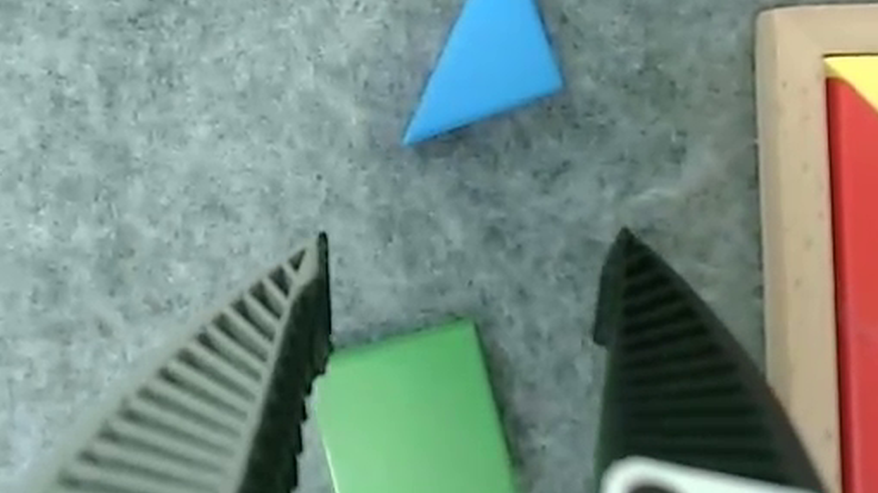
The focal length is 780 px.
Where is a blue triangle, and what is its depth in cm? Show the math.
Pixel: (492, 52)
Endpoints: (449, 33), (561, 86)
Apparent span = √((561 − 449)² + (86 − 33)²) = 124 px
Actual span ≈ 2.4 cm
Distance = focal length × actual span / apparent span = 780 × 2.4 / 124 = 15.1 cm
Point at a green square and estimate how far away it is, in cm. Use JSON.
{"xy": [414, 430], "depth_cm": 15.3}
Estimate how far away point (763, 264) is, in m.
0.16
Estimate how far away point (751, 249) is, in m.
0.16
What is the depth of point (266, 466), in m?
0.09
